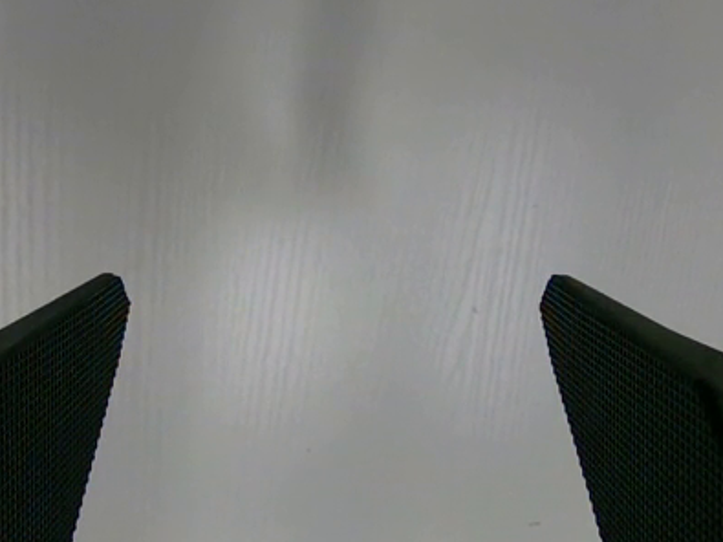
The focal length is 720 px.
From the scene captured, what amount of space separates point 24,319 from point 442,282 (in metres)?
0.228

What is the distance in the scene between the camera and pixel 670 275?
1.141 ft

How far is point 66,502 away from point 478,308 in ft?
0.772

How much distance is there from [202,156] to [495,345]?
0.521ft

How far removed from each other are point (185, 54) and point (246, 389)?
0.146 metres

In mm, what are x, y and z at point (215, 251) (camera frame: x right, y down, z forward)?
(-62, -8, 304)

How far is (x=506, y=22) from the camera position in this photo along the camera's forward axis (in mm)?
300

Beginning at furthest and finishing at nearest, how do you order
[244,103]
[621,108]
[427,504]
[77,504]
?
[427,504], [621,108], [244,103], [77,504]

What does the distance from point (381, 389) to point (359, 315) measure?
0.122 ft

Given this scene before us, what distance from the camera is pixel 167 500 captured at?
33.1 centimetres

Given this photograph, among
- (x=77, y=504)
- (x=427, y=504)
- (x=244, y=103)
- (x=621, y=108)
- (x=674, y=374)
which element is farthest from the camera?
(x=427, y=504)

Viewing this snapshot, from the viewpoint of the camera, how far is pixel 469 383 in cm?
34.3

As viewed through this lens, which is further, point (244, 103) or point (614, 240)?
point (614, 240)

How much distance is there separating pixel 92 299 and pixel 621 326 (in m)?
0.093

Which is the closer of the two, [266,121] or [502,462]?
[266,121]

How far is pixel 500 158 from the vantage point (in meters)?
0.316

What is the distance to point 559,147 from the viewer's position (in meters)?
0.320

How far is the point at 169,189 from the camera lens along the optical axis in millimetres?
293

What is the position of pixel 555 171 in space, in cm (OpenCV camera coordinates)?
(8.7, -4.5, 32.3)

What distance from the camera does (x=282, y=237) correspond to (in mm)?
308

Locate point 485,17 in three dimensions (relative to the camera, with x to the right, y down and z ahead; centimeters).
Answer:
(5.3, -10.8, 29.8)

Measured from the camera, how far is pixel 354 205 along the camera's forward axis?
0.310 meters
